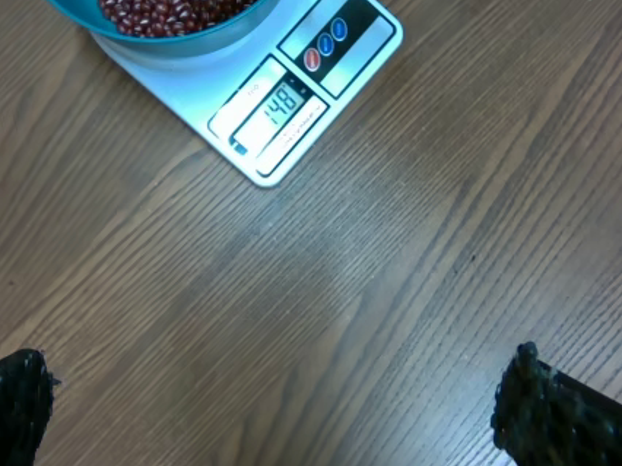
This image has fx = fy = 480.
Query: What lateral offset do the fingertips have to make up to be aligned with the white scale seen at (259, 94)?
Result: 1.6 cm left
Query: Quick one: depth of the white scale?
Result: 32.3 cm
